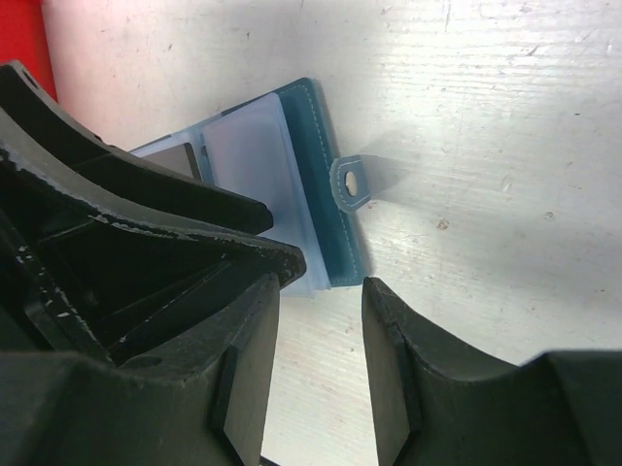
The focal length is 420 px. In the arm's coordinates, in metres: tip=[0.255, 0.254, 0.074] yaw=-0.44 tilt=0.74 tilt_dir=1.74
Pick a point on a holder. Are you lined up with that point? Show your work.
Holder: at (317, 175)
Where the gripper would land, going straight down: (384, 234)
Gap right in the picture ≈ -0.033 m
Gap up in the picture ≈ 0.028 m
Picture right, in the arm's axes = (cos(yaw), sin(yaw)) = (cos(-0.44), sin(-0.44)) = (0.905, -0.426)
Picture up, in the arm's axes = (-sin(yaw), cos(yaw)) = (0.426, 0.905)
Move = gap right × picture right + gap up × picture up = -0.033 × (0.905, -0.426) + 0.028 × (0.426, 0.905) = (-0.018, 0.039) m
Target = tip + move = (0.255, 0.254) + (-0.018, 0.039) = (0.237, 0.293) m
Length of the move = √((-0.018)² + 0.039²) = 0.043 m
Lined up (within 0.02 m)? 0.043 ≥ 0.02, so no
